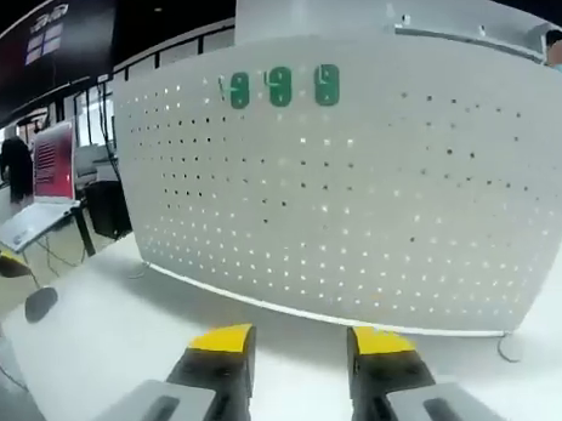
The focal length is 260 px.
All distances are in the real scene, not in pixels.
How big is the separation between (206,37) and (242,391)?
4.482 meters

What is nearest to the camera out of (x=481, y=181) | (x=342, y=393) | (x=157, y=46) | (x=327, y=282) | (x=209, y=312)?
(x=481, y=181)

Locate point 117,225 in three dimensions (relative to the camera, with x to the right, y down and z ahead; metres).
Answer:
(-1.728, 0.157, 2.307)

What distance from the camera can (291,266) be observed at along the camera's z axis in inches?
13.29

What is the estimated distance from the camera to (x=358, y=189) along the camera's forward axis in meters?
0.265

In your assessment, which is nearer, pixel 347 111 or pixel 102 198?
pixel 347 111

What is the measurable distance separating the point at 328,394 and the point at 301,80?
0.350m

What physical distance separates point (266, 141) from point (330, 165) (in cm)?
7.9

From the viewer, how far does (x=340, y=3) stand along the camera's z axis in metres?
2.056

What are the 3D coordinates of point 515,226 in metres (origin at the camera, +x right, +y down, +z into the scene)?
(0.265, 0.019, 0.202)

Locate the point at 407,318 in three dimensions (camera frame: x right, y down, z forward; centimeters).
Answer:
(17.1, 15.0, 30.0)

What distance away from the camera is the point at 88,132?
177.18 inches

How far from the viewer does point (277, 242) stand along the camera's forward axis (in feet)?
1.091

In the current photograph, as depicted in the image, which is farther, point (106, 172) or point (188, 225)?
point (106, 172)

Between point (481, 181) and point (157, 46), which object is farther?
point (157, 46)

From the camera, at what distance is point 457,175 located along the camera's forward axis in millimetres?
216

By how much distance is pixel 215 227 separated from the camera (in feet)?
1.205

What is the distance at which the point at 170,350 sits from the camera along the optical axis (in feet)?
0.991

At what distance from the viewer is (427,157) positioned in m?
0.223

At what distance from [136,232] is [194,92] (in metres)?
0.322

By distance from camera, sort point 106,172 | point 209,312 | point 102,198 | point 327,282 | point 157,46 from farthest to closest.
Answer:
point 157,46
point 106,172
point 102,198
point 209,312
point 327,282

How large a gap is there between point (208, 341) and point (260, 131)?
0.796 ft

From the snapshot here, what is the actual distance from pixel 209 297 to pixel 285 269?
0.163 m
